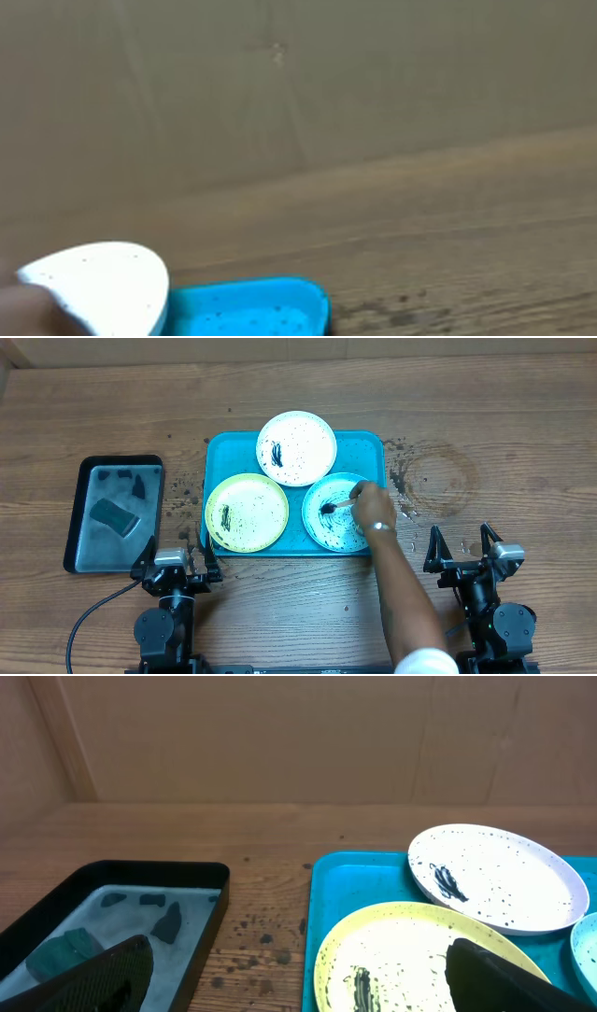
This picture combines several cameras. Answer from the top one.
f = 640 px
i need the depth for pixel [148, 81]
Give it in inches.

about 25.8 in

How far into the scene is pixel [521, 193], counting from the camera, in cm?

about 49.4 cm

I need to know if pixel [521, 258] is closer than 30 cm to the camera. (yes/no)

no

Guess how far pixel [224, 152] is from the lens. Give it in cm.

about 66.8 cm

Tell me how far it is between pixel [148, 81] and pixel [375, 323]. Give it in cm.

about 37.1 cm

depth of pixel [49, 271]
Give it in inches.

about 20.5 in

